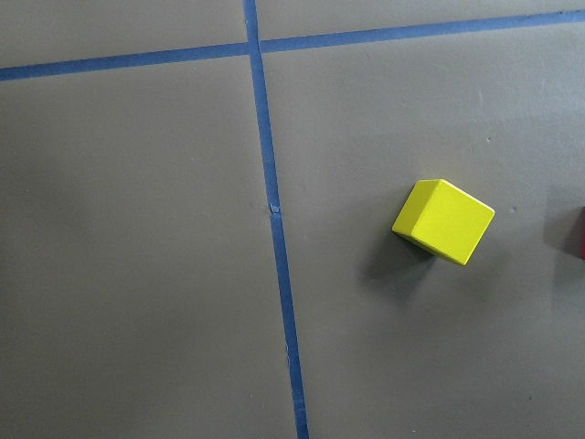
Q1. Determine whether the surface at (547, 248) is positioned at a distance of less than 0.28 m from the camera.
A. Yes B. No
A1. B

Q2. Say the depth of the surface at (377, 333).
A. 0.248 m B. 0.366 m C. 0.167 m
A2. B

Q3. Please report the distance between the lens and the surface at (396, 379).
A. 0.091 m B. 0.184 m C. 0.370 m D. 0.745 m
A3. C

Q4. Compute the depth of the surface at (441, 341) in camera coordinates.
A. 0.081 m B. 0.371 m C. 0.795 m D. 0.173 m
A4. B

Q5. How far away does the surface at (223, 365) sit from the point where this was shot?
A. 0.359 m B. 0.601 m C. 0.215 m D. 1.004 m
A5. A

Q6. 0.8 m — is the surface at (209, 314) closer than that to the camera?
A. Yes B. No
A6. A

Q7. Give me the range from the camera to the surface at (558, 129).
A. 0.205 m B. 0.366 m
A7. B

